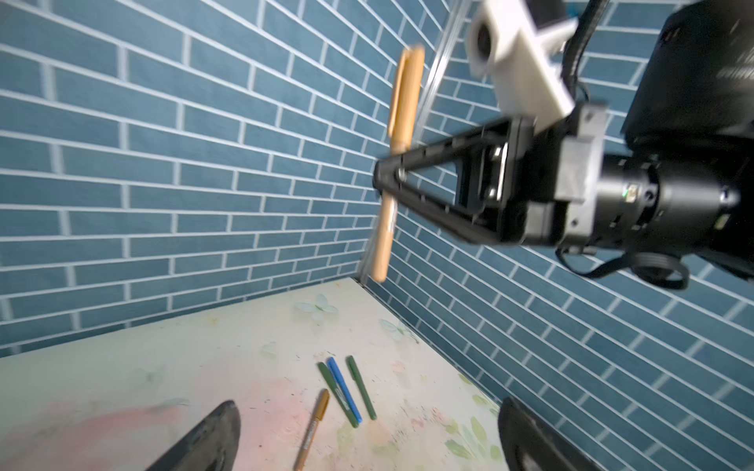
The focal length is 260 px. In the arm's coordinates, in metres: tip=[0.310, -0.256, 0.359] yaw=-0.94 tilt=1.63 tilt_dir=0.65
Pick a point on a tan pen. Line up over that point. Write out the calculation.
Tan pen: at (407, 84)
Spot straight below the gripper: below the image
Offset right in the image ≈ -0.013 m
Offset up in the image ≈ 0.114 m
Image right, in the arm's axes = (cos(yaw), sin(yaw)) = (cos(-0.94), sin(-0.94)) = (0.590, -0.808)
Image up, in the arm's axes = (-sin(yaw), cos(yaw)) = (0.808, 0.590)
Move = offset right × image right + offset up × image up = -0.013 × (0.590, -0.808) + 0.114 × (0.808, 0.590) = (0.084, 0.078) m
New position = tip + move = (0.310, -0.256) + (0.084, 0.078) = (0.394, -0.178) m
Distance to move = √(0.084² + 0.078²) = 0.115 m
Lined up to begin with (within 0.02 m)? 0.115 ≥ 0.02, so no
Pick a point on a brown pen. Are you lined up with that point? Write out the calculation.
Brown pen: at (323, 399)
Spot straight below the gripper: below the image
Offset right in the image ≈ 0.042 m
Offset up in the image ≈ 0.284 m
Image right, in the arm's axes = (cos(yaw), sin(yaw)) = (cos(-0.94), sin(-0.94)) = (0.590, -0.808)
Image up, in the arm's axes = (-sin(yaw), cos(yaw)) = (0.808, 0.590)
Move = offset right × image right + offset up × image up = 0.042 × (0.590, -0.808) + 0.284 × (0.808, 0.590) = (0.254, 0.134) m
New position = tip + move = (0.310, -0.256) + (0.254, 0.134) = (0.564, -0.122) m
Distance to move = √(0.254² + 0.134²) = 0.287 m
Lined up (within 0.02 m)? 0.287 ≥ 0.02, so no
